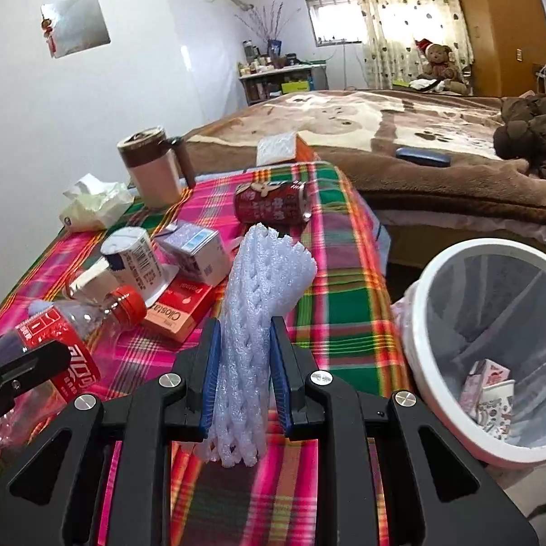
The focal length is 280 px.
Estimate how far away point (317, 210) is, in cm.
34.2
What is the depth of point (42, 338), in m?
0.124
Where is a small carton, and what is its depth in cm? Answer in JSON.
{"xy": [197, 249], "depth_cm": 24.8}
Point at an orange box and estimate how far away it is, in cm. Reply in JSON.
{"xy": [178, 312], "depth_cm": 24.0}
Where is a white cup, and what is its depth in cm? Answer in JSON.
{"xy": [133, 255], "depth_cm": 23.8}
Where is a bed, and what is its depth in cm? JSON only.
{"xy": [405, 138], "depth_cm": 68.6}
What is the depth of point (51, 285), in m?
0.365
